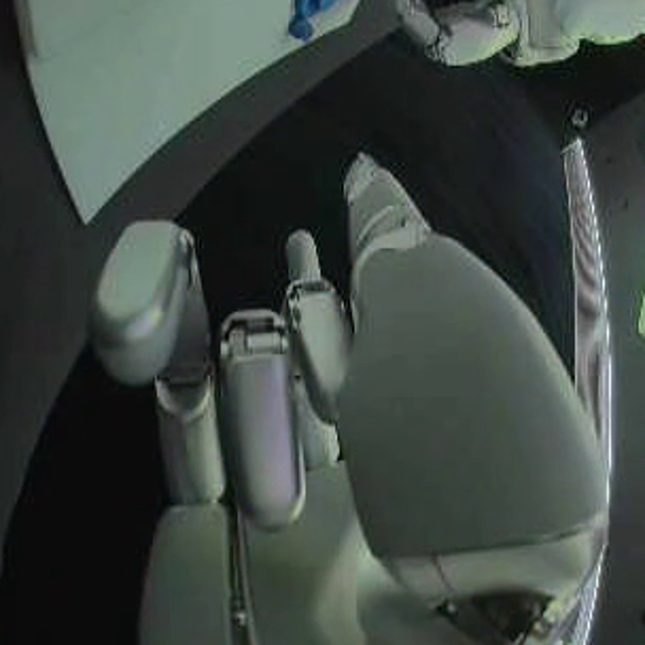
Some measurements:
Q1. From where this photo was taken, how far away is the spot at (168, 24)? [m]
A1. Roughly 0.12 meters.

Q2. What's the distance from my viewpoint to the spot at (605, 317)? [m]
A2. Roughly 1.32 meters.

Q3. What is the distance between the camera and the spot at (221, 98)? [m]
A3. Roughly 0.23 meters.

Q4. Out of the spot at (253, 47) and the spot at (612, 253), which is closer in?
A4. The spot at (253, 47).

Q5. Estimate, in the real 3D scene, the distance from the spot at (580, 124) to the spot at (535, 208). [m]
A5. Roughly 1.75 meters.

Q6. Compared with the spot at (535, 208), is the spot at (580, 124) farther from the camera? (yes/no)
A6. Yes.

